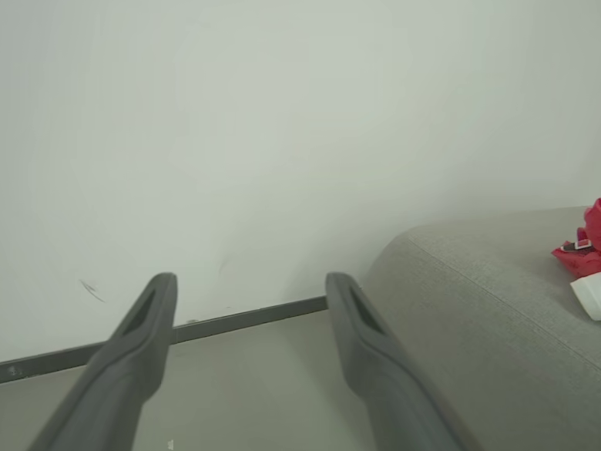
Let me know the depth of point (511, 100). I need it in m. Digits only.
0.887

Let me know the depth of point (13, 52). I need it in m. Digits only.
0.416

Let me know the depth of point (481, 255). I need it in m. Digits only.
0.560

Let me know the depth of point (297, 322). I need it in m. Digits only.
0.866

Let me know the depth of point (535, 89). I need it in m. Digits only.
0.906

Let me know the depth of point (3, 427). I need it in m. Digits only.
0.526

